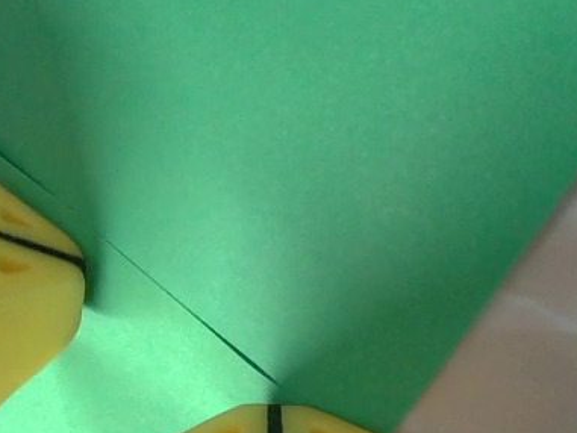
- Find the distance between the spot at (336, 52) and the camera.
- About 7.1 cm.
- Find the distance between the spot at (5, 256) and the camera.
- About 9.3 cm.
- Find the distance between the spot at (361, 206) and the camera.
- About 7.5 cm.
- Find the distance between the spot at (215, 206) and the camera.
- About 8.8 cm.
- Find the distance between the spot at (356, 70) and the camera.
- About 7.0 cm.
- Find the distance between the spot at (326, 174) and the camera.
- About 7.7 cm.
